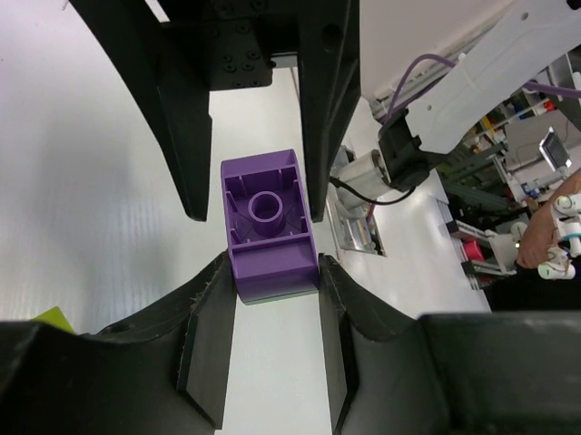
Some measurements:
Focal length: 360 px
Would the purple brick at 270,244 go between two walls 1.5 cm apart? Answer in JSON.
Answer: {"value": false}
how far away is the purple brick at 270,244 from the camera in this shot
Answer in cm. Answer in JSON.
Answer: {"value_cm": 13.4}
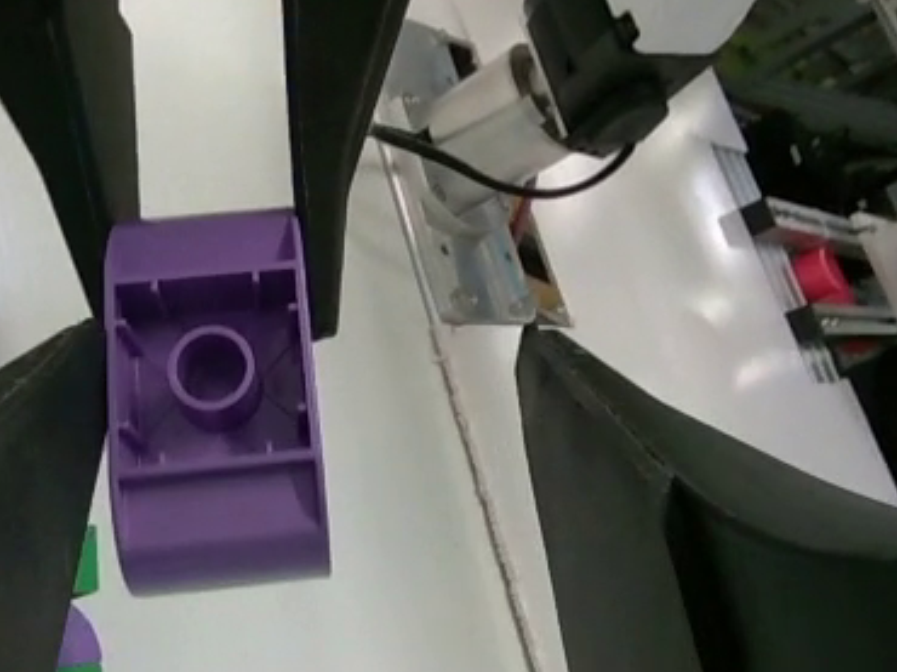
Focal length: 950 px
how far away is the purple brick at 212,394 from the camera in this shot
Answer in cm. Answer in JSON.
Answer: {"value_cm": 15.6}
